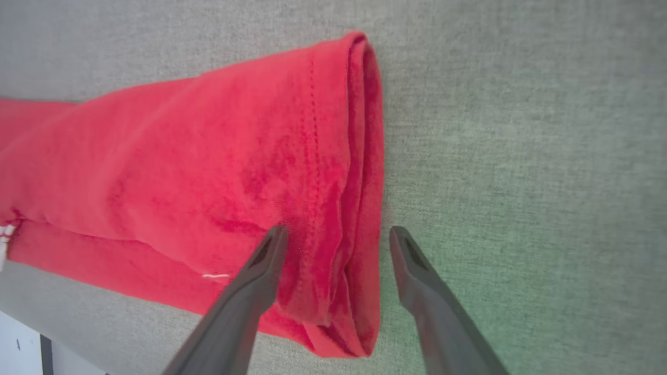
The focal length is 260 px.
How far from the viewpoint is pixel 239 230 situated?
4.44 inches

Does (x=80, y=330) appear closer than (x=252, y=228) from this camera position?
No

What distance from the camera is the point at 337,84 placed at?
8.6 centimetres

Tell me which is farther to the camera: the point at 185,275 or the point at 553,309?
the point at 185,275

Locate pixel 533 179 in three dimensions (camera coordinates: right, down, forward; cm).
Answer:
(7.2, -0.3, 9.3)

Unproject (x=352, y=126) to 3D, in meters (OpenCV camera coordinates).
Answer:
(0.007, -0.021, 0.092)

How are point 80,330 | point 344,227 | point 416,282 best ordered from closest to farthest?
point 416,282
point 344,227
point 80,330

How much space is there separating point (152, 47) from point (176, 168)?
0.276 feet

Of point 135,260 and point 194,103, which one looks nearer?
point 194,103

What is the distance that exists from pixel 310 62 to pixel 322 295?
85mm

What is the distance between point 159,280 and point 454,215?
156mm

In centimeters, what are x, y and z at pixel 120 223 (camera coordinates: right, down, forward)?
(-11.2, 1.9, 13.5)

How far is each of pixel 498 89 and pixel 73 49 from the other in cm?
25.7

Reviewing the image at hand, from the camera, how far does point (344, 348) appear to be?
4.17 inches

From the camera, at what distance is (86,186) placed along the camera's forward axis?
140 mm

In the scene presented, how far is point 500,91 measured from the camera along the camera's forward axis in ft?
0.313

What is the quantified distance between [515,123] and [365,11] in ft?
0.247

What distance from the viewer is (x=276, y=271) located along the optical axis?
0.280ft

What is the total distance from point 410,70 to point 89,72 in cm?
20.0

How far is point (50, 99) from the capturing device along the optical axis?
177 millimetres

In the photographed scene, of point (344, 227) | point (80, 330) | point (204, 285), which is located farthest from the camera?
point (80, 330)

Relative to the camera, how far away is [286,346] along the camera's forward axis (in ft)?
0.438

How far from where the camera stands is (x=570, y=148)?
0.292 ft
